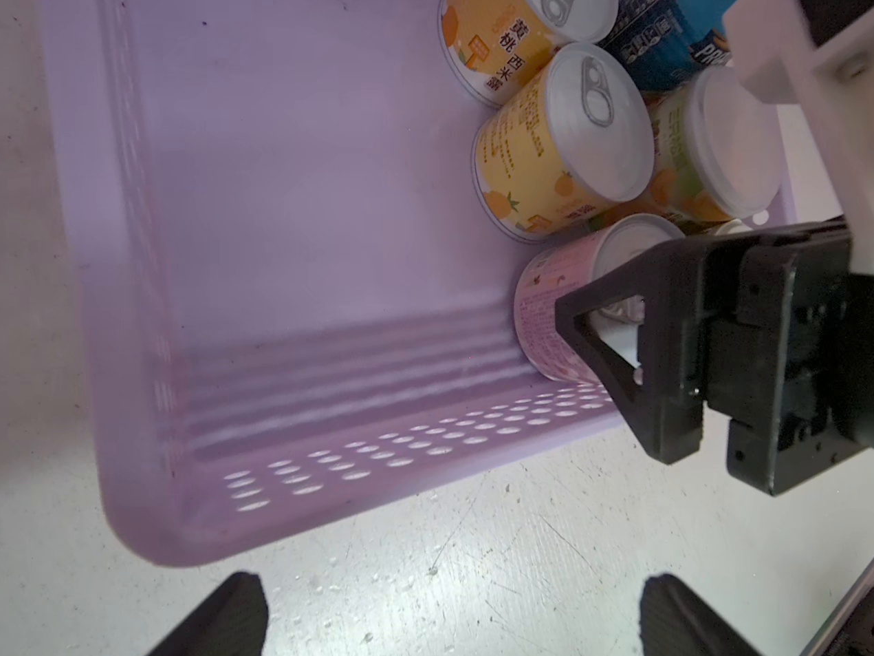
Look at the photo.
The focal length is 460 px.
gripper-frame vertical shift to the green-labelled can at (x=710, y=140) - Up by 6.7 cm
the yellow can at (x=561, y=149) lateral displacement - Right by 5.1 cm
lateral move to align with the blue can at (x=661, y=32) - Right by 10.9 cm
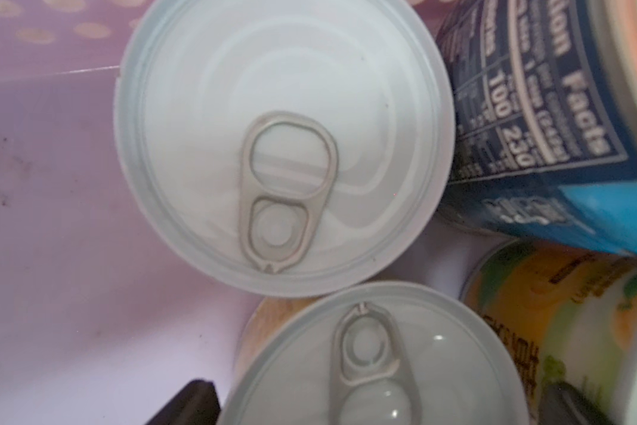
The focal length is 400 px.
the white-lidded can at (x=362, y=415) lateral displacement - Left by 0.4 cm
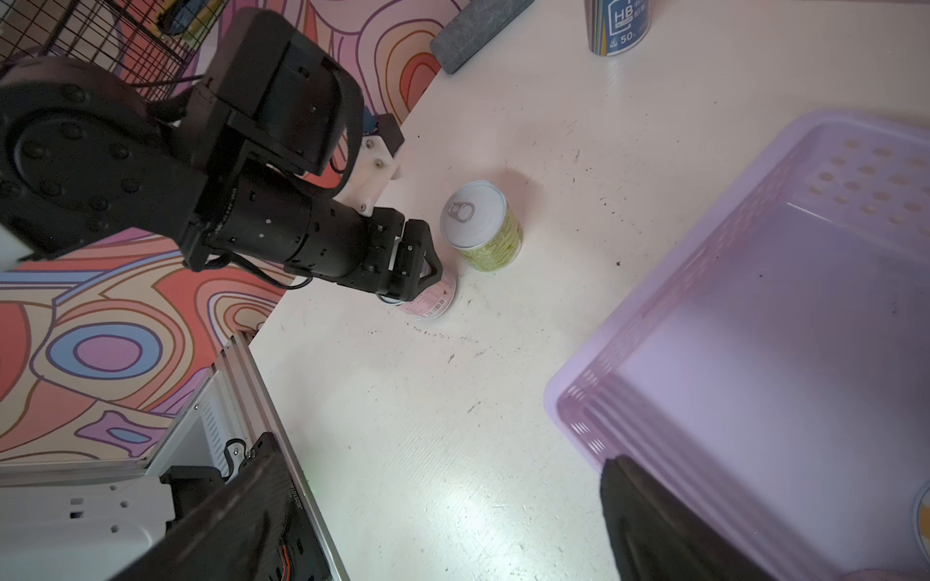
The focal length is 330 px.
the lavender basket at (x=754, y=311) lateral displacement - Right by 23.9 cm
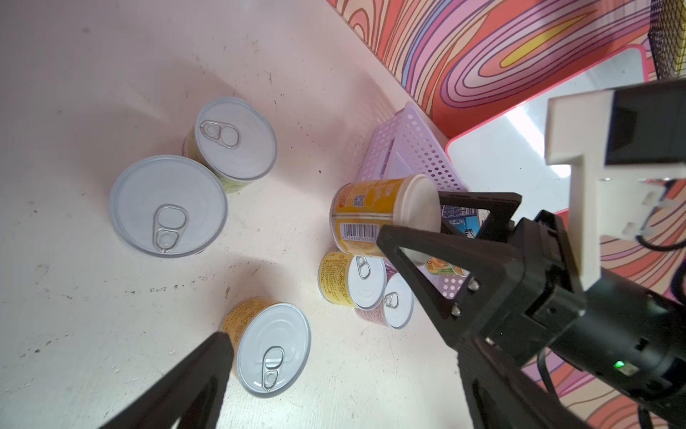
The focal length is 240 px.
the orange can at (x=366, y=213) lateral displacement - Right by 1.8 cm
